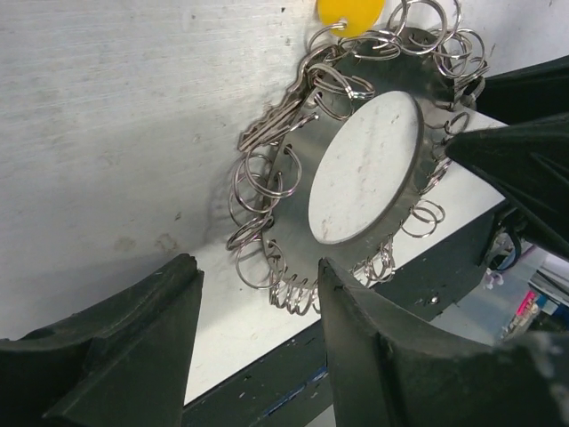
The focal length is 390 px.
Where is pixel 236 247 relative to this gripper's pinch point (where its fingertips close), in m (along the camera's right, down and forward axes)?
(-0.010, -0.004, 0.017)

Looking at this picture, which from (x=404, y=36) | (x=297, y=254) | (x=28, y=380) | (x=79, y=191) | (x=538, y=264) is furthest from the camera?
(x=538, y=264)

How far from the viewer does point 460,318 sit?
52.1cm

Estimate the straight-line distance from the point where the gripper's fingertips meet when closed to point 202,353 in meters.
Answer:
0.071

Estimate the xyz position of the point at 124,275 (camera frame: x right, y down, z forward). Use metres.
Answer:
(-0.058, 0.022, 0.136)

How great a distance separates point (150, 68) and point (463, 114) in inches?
7.82

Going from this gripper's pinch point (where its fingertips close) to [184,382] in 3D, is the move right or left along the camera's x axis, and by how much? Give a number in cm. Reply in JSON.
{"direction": "left", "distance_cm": 2.2}

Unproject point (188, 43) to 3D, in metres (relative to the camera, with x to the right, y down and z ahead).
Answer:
(-0.028, -0.050, 0.112)

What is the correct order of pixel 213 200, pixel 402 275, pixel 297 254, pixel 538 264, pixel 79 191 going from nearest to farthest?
pixel 79 191 < pixel 213 200 < pixel 297 254 < pixel 402 275 < pixel 538 264

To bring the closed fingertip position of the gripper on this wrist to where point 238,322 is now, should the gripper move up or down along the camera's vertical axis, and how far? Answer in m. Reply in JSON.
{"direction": "down", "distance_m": 0.037}

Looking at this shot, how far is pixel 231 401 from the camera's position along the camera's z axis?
23.1 centimetres

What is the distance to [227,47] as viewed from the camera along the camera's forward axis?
4.72 inches

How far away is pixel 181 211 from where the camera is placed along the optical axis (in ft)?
0.455

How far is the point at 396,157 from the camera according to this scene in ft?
0.709

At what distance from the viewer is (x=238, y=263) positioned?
173mm

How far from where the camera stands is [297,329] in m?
0.241

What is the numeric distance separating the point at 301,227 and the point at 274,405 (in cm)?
15.5

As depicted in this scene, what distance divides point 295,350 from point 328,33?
0.191 m

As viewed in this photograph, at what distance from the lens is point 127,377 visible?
2.96 inches

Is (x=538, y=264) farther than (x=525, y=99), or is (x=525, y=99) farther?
(x=538, y=264)

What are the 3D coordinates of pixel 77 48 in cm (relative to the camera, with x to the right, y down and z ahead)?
(-5.2, -4.1, 9.4)

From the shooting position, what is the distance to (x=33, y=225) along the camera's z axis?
0.350 ft

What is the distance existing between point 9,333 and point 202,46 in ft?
0.354

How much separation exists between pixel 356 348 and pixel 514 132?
14.5 cm

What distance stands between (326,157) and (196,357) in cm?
11.5

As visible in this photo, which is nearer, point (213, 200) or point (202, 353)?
point (213, 200)

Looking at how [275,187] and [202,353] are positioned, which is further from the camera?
[202,353]
